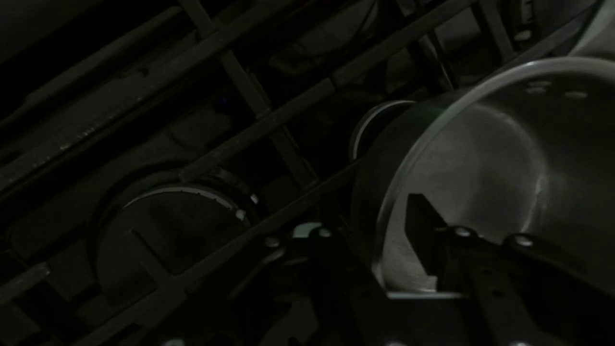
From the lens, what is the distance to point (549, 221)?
22.2 centimetres

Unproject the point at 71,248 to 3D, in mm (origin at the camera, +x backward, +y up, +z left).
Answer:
(-257, -54, 173)

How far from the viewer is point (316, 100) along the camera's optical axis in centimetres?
20.3

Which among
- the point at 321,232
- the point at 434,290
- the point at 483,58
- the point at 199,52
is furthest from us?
the point at 483,58

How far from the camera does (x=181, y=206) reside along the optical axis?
0.250 meters

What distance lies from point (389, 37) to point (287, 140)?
0.082 metres

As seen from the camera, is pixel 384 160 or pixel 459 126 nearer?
pixel 384 160

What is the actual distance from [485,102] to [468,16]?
3.72 inches

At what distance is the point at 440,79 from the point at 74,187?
0.923 feet

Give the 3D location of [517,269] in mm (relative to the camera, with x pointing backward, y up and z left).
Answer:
(-115, -31, -68)

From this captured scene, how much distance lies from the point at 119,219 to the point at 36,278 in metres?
0.057

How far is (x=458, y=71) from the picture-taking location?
0.273 m

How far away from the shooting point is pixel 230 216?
0.840ft

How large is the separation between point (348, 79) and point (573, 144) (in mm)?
131

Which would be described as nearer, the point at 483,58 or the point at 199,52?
the point at 199,52

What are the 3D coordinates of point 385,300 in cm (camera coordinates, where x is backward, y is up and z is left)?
(-8.4, -3.0, -1.8)

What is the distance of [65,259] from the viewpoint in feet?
0.845

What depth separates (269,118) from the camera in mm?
202

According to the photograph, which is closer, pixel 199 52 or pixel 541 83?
pixel 541 83

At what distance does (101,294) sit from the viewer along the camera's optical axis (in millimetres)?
267

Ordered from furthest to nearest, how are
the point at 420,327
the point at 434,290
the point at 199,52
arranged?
the point at 434,290 > the point at 199,52 > the point at 420,327

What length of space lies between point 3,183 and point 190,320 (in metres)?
0.168

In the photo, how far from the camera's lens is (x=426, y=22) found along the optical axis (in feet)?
0.661
